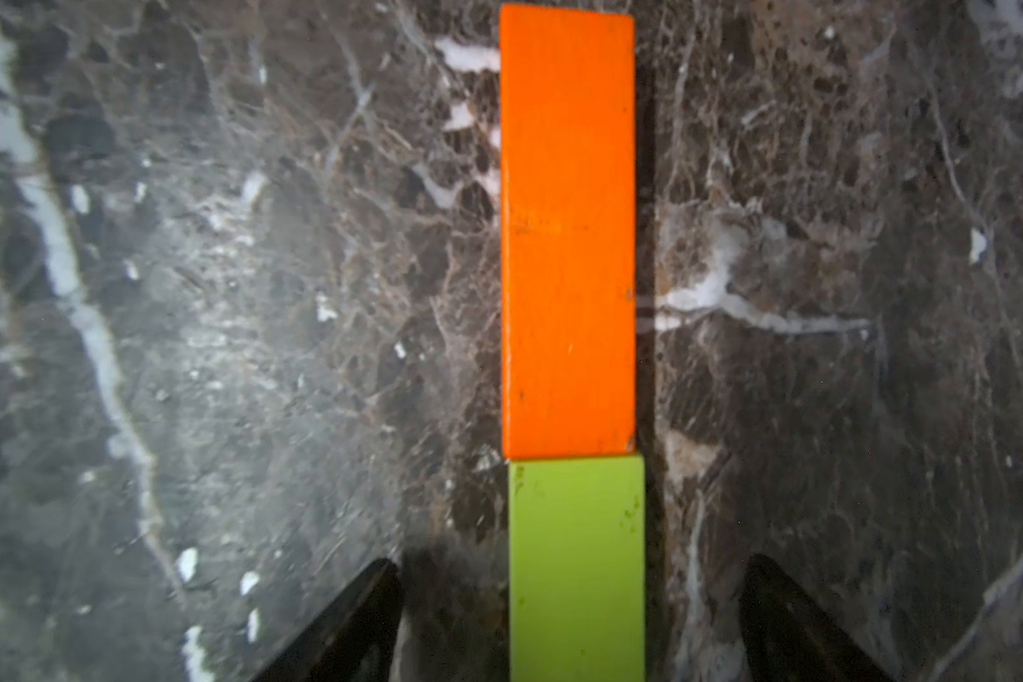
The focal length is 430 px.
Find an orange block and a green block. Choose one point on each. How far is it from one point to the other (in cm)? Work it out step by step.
Orange block: at (564, 231), depth ≈ 9.0 cm
Green block: at (575, 573), depth ≈ 9.1 cm
Offset in the image plane ≈ 6.8 cm
Depth offset = 9.1 - 9.0 = 0.1 cm
Straight-line distance = sqrt(offset in the image plane^2 + depth offset^2) = sqrt(6.8^2 + 0.1^2) = 6.8 cm
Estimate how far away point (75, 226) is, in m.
0.090
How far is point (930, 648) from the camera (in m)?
0.121
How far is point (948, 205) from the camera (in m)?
0.120
